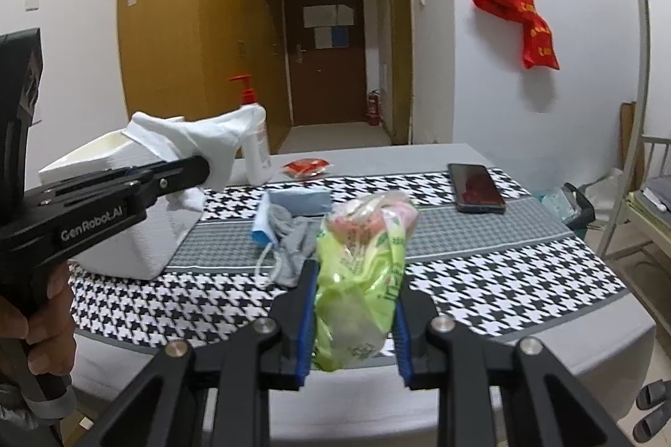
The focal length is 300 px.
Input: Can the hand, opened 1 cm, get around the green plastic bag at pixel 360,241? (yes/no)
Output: no
